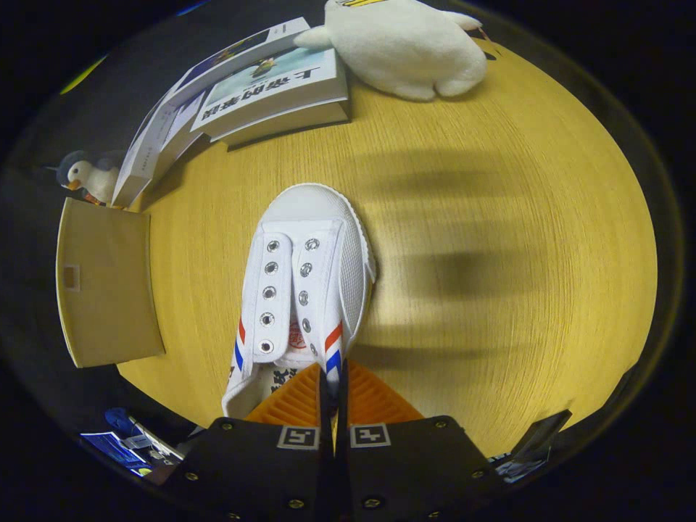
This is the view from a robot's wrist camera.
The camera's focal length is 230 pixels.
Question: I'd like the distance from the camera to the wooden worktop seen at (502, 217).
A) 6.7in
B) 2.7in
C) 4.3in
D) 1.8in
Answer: A) 6.7in

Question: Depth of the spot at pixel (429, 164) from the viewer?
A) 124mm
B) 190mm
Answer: B) 190mm

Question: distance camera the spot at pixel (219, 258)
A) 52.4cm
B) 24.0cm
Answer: B) 24.0cm

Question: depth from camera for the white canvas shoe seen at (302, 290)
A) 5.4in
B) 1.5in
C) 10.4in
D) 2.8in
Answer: A) 5.4in

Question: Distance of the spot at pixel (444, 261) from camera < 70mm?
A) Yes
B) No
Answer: B) No

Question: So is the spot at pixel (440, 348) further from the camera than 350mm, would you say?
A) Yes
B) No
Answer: B) No

